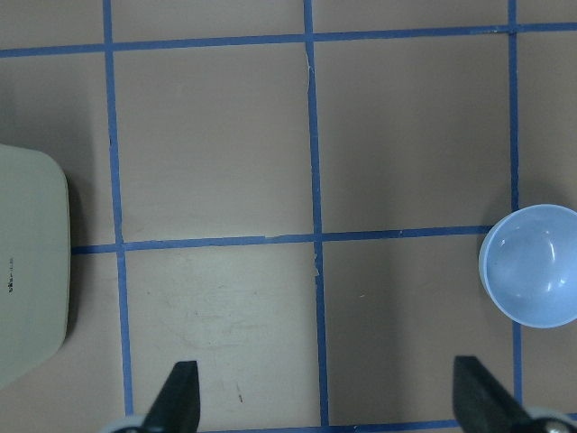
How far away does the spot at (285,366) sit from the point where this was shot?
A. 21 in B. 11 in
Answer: A
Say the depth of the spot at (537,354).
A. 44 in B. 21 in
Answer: B
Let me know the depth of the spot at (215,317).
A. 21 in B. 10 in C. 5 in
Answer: A
